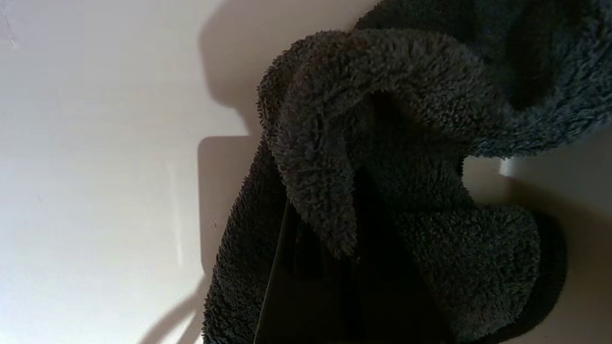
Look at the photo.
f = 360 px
Measure the surface at 152,14 to the surface at 139,256, straight line. 0.093 meters
I need the actual distance from the surface at 68,2 to the surface at 599,226, not the on-screen one. 0.191 meters
Let me know the depth of the surface at 139,256. 0.142 meters
What's the z-distance of the surface at 68,2 from the camera? 0.129 meters
Tell me how far into the scene the surface at 152,14 sits, measured from the camera. 0.130 meters
How far back from the lens is the surface at 607,216? 0.106 meters
